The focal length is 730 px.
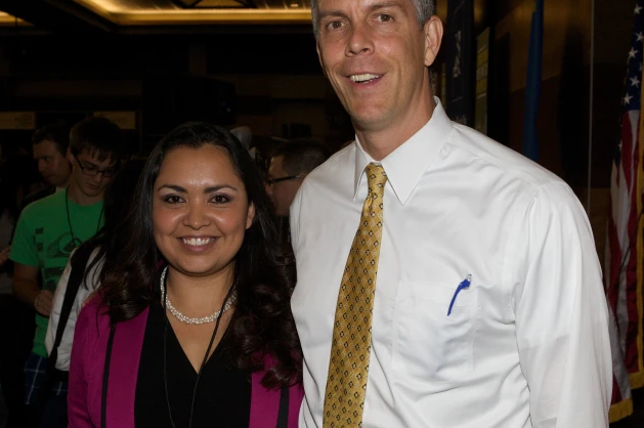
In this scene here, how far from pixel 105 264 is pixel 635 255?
5.48ft

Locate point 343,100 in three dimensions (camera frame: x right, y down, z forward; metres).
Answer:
(0.05, -0.24, 1.55)

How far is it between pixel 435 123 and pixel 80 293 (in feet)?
4.73

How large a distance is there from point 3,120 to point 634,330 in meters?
12.2

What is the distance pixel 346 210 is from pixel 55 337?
1.35 meters

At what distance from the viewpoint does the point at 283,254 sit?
1972 millimetres

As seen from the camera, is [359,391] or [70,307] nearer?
[359,391]

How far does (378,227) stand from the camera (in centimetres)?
149

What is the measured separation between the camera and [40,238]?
3368 mm

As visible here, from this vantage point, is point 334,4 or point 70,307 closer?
point 334,4

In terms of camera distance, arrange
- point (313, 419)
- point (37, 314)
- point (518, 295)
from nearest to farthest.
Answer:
point (518, 295), point (313, 419), point (37, 314)

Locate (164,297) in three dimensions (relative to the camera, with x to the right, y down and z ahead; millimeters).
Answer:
(-416, 220, 1917)

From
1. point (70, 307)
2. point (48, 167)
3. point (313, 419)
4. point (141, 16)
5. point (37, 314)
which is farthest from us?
point (141, 16)

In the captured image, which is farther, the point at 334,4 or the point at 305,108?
the point at 305,108

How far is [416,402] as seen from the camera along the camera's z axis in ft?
4.58

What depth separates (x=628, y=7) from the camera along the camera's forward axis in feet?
8.21

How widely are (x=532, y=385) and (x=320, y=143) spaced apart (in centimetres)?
249

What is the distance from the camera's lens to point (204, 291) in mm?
1897

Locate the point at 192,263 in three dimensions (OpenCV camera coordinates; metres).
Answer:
(-0.31, 0.12, 1.77)

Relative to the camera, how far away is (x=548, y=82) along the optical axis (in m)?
3.04

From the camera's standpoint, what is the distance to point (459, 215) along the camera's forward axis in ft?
4.66

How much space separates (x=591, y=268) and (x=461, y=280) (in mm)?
233

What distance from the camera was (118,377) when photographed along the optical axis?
1.75 meters
